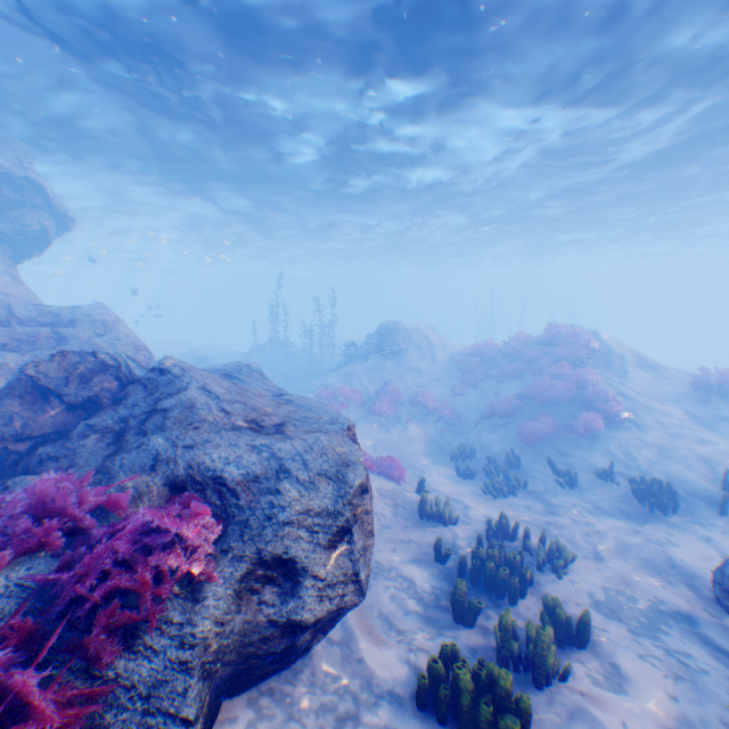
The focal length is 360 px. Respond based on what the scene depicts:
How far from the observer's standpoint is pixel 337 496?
468cm

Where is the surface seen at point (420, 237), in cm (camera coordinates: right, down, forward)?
(540, -1216, 3491)

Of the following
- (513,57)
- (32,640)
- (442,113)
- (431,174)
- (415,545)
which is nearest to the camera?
(32,640)

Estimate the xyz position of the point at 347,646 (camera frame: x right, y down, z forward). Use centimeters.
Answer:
(-22, 382, 495)

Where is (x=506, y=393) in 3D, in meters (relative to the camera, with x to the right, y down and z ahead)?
(6.89, 1.41, 17.72)

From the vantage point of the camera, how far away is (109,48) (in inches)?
424

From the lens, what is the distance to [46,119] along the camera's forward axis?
47.8 feet

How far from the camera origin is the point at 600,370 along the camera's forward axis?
17.1 meters

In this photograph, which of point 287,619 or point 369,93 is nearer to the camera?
point 287,619

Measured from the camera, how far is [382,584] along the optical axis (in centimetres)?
670

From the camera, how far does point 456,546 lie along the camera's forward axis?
8.10 meters

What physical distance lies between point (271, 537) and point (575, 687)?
4.25 m

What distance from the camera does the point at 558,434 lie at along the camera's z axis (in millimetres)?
13945

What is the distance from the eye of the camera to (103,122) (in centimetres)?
1480

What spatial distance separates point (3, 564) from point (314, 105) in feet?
51.0

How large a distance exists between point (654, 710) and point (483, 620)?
2219mm

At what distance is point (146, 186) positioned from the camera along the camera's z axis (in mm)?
21812

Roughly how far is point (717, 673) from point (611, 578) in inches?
84.9

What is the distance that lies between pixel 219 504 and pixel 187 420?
6.18ft

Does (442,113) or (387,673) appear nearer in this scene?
(387,673)

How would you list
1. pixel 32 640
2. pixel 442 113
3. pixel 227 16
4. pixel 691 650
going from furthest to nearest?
pixel 442 113
pixel 227 16
pixel 691 650
pixel 32 640

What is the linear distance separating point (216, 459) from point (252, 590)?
162cm

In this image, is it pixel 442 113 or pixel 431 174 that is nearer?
pixel 442 113
